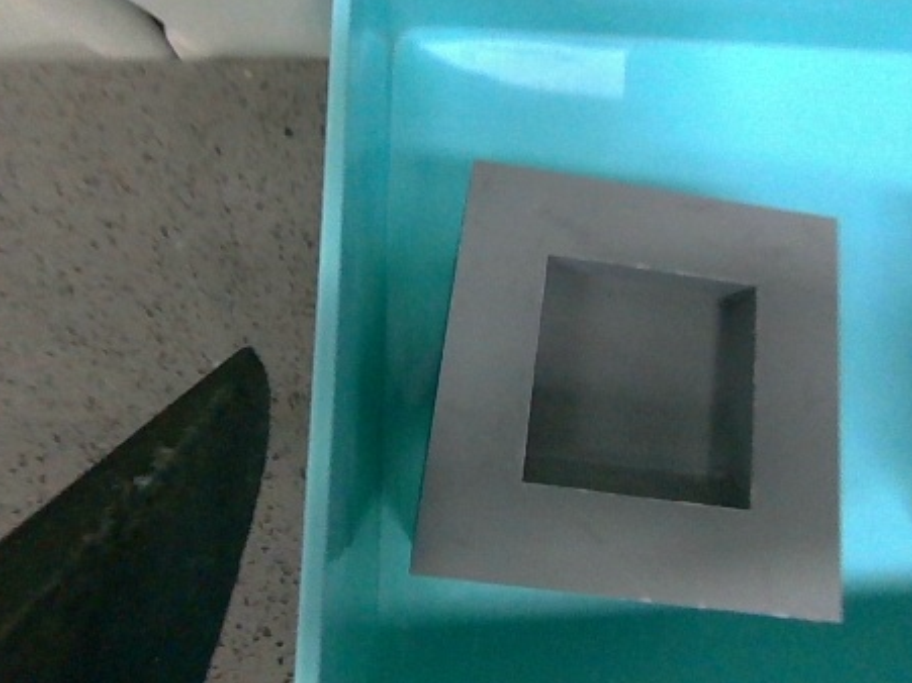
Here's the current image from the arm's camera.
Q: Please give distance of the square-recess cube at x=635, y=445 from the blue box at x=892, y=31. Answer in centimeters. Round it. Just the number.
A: 20
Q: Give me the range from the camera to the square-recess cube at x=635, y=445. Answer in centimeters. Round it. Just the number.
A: 18
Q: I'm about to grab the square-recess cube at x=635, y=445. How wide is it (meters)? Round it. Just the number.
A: 0.09
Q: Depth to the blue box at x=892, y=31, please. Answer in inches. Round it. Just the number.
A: 12
